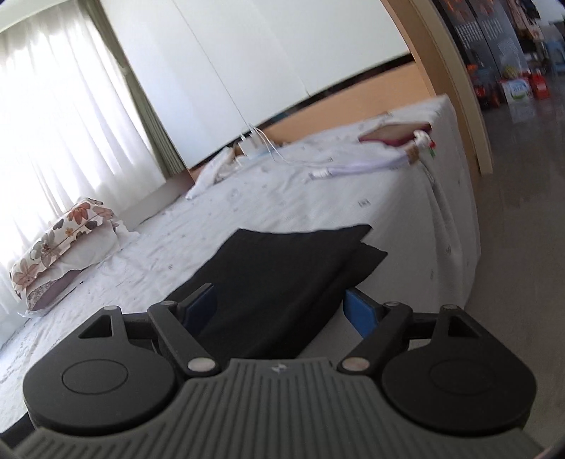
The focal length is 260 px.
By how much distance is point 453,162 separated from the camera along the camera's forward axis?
425 millimetres

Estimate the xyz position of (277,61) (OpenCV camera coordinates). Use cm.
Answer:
(-1.8, -59.1, 80.0)

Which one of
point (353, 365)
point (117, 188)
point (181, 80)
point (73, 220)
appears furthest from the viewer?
point (117, 188)

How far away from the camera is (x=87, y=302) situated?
1.829 ft

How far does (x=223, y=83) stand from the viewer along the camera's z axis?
1.012 metres

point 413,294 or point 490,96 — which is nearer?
point 413,294

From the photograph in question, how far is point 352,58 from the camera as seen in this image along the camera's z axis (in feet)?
2.103

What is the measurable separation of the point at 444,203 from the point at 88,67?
2.279 m

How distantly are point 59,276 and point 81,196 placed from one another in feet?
2.208

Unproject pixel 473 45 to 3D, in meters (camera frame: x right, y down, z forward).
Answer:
(1.961, -1.878, 1.655)

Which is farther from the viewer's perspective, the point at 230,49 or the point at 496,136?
the point at 496,136

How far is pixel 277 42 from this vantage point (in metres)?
0.743

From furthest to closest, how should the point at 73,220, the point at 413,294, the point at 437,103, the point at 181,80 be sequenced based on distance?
the point at 181,80 > the point at 73,220 > the point at 437,103 > the point at 413,294

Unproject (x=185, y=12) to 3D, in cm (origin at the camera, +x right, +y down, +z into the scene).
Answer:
(-44.7, -100.3, 85.0)

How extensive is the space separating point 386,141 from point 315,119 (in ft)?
1.792

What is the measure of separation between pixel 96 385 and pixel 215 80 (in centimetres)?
124.5

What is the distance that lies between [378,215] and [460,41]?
9.848 feet

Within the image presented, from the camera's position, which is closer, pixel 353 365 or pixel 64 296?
pixel 353 365

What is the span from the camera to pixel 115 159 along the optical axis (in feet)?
4.965

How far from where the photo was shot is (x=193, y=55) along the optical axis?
1005 mm

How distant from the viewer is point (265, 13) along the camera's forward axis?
2.246 feet

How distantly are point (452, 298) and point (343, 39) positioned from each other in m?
0.723

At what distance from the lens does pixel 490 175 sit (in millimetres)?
980
